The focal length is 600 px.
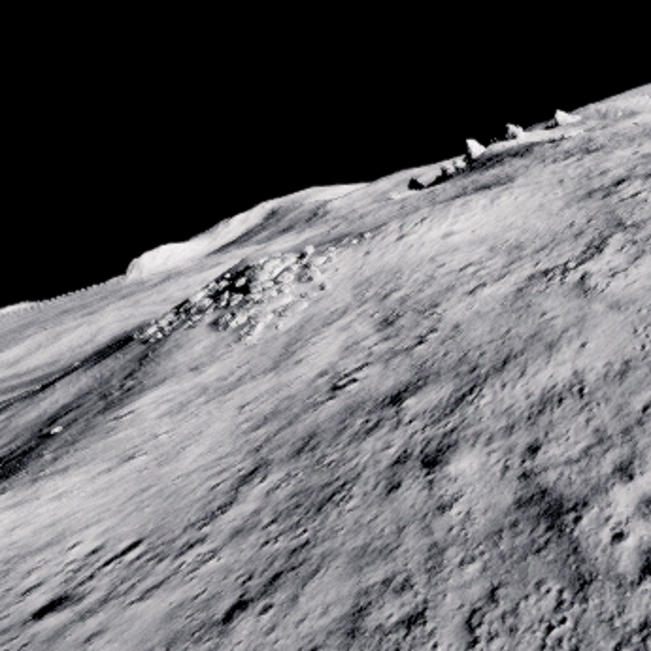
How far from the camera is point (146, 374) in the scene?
32682 mm

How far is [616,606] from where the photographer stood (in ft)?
35.4

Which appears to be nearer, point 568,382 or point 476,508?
point 476,508

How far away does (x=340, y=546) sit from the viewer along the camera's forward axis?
14361 millimetres

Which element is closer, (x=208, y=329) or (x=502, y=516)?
(x=502, y=516)

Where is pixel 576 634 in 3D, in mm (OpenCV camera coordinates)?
(3802, 4654, 10529)

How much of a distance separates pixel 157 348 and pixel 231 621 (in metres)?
25.2

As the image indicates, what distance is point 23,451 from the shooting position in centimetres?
2907

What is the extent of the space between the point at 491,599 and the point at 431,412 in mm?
7132

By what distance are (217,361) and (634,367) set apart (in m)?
19.0

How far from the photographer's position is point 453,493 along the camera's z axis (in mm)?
14781

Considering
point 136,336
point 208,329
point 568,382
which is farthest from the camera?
point 136,336

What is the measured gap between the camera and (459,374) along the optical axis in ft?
65.6

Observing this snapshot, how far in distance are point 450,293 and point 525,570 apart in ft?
52.2

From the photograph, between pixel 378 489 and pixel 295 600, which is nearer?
pixel 295 600

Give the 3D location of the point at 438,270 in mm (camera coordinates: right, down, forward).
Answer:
(5377, -2808, 29732)

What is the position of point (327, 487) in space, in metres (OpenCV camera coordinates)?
(-0.04, 4.11, 16.68)

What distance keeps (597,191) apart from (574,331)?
1671 centimetres

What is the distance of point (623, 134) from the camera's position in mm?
53116

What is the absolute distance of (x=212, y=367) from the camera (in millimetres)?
29788

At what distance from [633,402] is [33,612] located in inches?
615

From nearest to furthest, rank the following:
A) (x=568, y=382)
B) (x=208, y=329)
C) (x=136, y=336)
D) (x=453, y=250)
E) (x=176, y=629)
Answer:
1. (x=176, y=629)
2. (x=568, y=382)
3. (x=453, y=250)
4. (x=208, y=329)
5. (x=136, y=336)

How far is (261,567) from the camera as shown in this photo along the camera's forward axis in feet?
47.9
